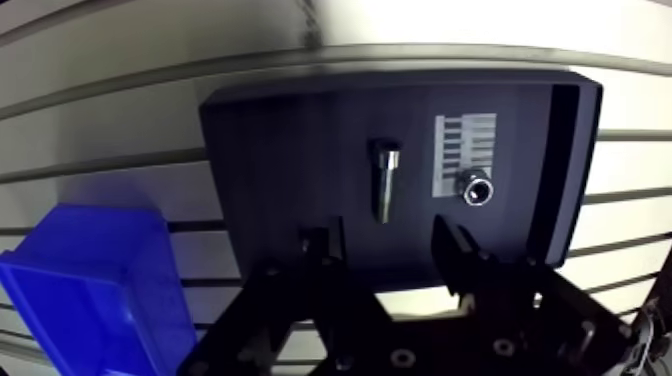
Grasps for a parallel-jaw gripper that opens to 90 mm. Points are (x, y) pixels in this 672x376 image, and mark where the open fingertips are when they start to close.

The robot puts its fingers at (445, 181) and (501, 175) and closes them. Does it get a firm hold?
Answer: Yes

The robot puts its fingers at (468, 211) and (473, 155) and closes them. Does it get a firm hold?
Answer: Yes

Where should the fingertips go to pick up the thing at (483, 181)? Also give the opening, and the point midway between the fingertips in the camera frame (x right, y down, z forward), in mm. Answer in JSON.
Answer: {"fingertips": [[443, 204], [501, 163]], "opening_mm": 42, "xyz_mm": [88, -4, 212]}

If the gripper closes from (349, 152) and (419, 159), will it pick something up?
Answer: Yes

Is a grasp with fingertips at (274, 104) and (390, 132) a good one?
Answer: No

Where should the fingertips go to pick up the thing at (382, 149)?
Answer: [[379, 241], [384, 108]]

